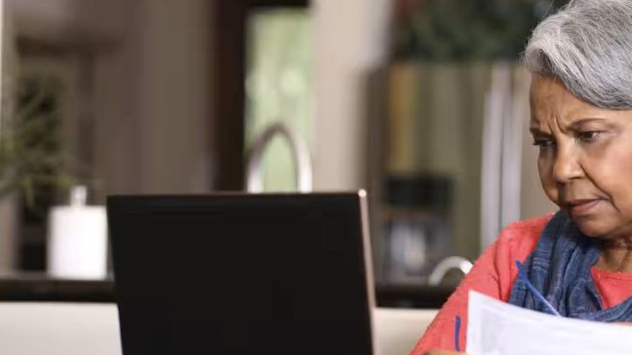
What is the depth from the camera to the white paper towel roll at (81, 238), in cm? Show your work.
Edges: (77, 206), (77, 279)
True size across the line of sight ≈ 15.9 cm
Size in pixels = 279 - 206 = 73 px
Focal length ≈ 2270 px
Depth = focal length * true size / size in pixels = 2270 * 15.9 / 73 = 494.4 cm
